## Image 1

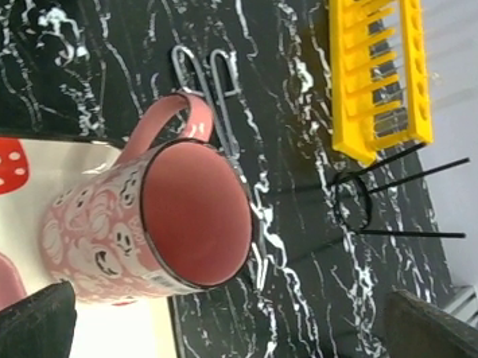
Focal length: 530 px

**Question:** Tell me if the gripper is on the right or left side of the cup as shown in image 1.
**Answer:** Right

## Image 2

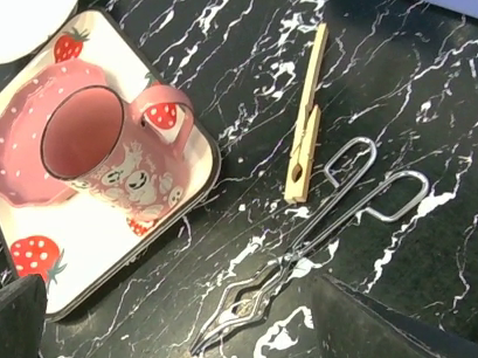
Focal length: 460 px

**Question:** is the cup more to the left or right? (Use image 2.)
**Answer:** Left

